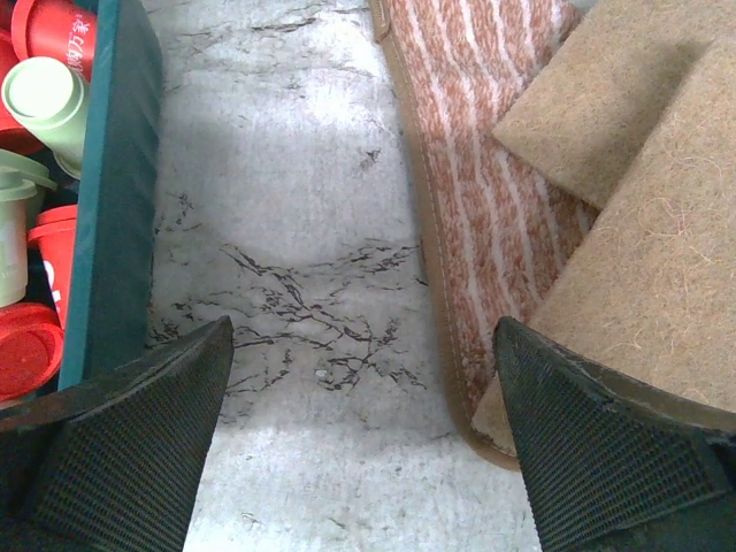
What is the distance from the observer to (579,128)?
17.6cm

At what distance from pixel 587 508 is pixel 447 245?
107 mm

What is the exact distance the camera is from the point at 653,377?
0.485ft

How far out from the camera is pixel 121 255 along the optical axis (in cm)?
13.8

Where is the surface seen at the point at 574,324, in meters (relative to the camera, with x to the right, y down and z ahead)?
(0.070, 0.016, 0.154)

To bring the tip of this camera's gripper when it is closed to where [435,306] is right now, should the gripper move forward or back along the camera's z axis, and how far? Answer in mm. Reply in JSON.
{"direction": "forward", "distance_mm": 29}

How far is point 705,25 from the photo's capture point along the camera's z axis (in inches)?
6.28

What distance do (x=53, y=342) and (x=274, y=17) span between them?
0.17 metres

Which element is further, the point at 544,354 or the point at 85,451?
the point at 544,354

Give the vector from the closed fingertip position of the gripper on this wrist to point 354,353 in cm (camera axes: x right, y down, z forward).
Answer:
(0.0, 1.1, 2.8)

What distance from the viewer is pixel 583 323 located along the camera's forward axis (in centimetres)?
15.3

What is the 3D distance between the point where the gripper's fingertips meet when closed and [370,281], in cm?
4.0

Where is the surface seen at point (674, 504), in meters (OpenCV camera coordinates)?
(0.043, 0.032, 0.063)

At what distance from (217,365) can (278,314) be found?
4.9 cm

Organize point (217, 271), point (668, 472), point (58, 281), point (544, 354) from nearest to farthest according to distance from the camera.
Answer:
1. point (668, 472)
2. point (544, 354)
3. point (58, 281)
4. point (217, 271)

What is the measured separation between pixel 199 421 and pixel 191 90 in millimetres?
153

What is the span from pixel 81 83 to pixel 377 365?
0.479 feet

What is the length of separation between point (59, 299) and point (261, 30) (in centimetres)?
14.8

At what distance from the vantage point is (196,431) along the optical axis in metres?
0.12

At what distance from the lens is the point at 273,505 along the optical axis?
0.537 feet

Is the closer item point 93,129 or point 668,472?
point 668,472

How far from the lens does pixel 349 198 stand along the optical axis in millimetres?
192

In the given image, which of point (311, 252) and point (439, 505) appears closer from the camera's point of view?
point (439, 505)

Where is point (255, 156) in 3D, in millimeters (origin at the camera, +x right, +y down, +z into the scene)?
(-50, -53, 196)

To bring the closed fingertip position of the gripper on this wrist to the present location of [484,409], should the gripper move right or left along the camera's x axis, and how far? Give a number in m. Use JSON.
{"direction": "right", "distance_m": 0.047}

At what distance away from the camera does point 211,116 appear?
200 millimetres

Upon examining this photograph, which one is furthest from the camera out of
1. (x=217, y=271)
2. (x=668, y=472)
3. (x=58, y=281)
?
(x=217, y=271)
